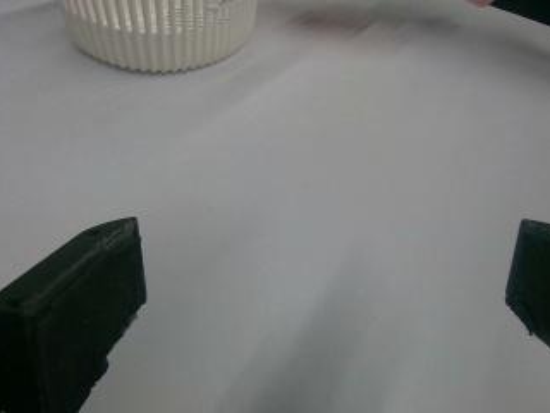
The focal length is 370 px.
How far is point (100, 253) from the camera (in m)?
0.071
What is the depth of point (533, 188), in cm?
25.6
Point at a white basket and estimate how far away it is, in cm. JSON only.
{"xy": [177, 38], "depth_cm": 25.5}
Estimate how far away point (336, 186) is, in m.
0.227
